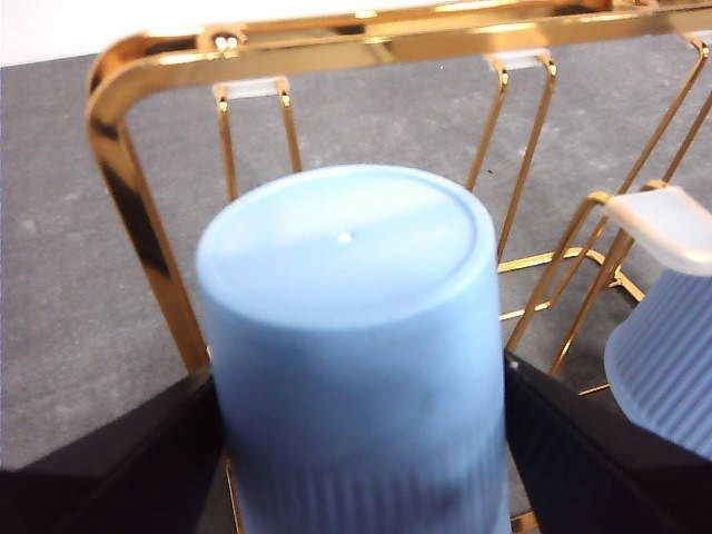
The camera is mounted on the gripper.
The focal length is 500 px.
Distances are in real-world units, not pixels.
1. Can you measure the spot at pixel column 69, row 225 to the spot at pixel column 543, row 354?
About 11.1 in, straight-line.
2. From where the camera stands, is the spot at pixel column 69, row 225 or the spot at pixel column 690, row 315 closer?
That's the spot at pixel column 690, row 315.
3. How far is the spot at pixel column 31, row 147 from where the picture was taken?
Roughly 14.1 in.
4. Depth of the spot at pixel column 543, row 354 from the viewer?
Close to 10.2 in.
5. distance from camera to the spot at pixel column 65, row 389?
I'd say 9.2 in.
6. What's the depth to the spot at pixel column 505, row 389?
Estimated at 4.7 in.
